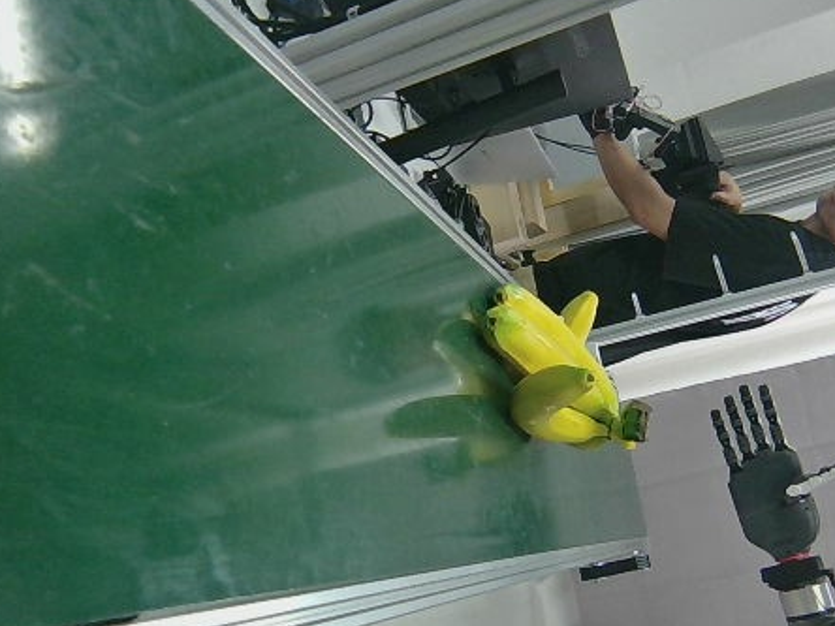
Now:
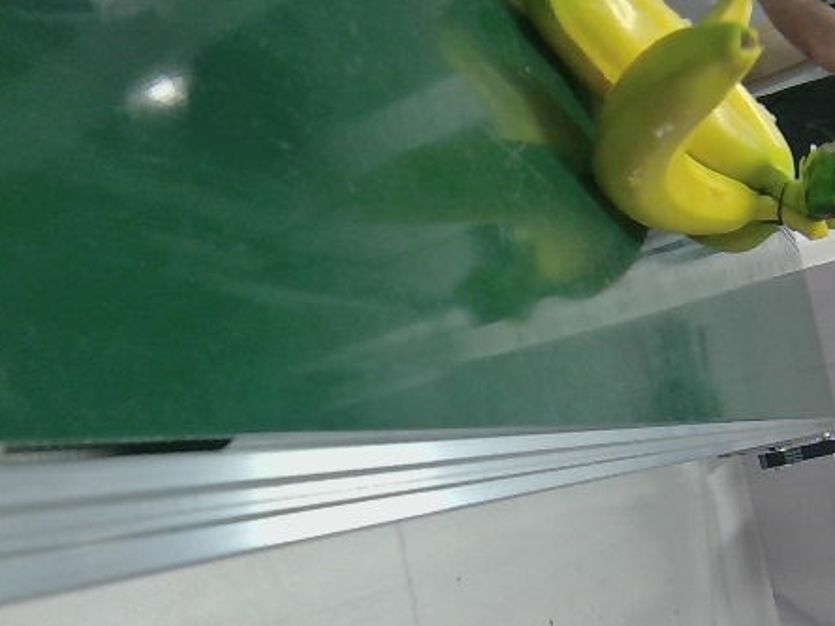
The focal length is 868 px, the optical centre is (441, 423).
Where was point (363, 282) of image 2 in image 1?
[228, 495]
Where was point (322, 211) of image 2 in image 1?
[203, 451]
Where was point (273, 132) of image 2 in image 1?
[174, 405]
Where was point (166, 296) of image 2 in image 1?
[106, 528]
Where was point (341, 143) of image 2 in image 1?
[218, 400]
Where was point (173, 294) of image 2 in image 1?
[110, 527]
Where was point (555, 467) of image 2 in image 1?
[365, 609]
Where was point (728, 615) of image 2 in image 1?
out of view
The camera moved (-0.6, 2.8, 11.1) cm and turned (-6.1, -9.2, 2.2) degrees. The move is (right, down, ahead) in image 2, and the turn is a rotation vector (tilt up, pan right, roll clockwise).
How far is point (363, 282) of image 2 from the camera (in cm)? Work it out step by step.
In image 1: (228, 495)
Lens distortion: small
Without the rotation = (228, 495) rotated by (6.1, 9.2, -2.2) degrees = (373, 407)
Disparity in y = 407 - 282 = 125 px
Pixels from centre = 407 - 423 = -16 px
Depth = (focal length × move down - pixels from centre × move ahead) / disparity = (868 × 2.8 - (-16) × 11.1) / 125 = (2430.4 - (-177.6)) / 125 = 2608 / 125 = 20.9 cm
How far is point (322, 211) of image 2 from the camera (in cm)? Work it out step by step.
In image 1: (203, 451)
Lens distortion: small
Without the rotation = (203, 451) rotated by (6.1, 9.2, -2.2) degrees = (347, 365)
Disparity in y = 365 - 211 = 154 px
Pixels from centre = 365 - 423 = -58 px
Depth = (focal length × move down - pixels from centre × move ahead) / disparity = (868 × 2.8 - (-58) × 11.1) / 154 = (2430.4 - (-643.8)) / 154 = 3074.2 / 154 = 20.0 cm
